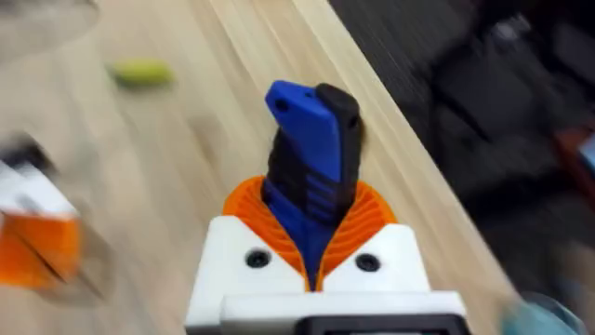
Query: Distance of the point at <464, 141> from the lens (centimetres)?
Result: Roughly 181.2 centimetres.
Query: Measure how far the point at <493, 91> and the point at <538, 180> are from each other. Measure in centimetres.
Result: They're about 37.5 centimetres apart.
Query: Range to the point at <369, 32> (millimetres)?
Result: I'd say 2001 millimetres.
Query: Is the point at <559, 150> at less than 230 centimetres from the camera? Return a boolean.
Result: True
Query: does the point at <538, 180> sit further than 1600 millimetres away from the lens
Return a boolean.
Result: False
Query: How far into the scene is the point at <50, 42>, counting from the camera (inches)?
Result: Around 21.8 inches.
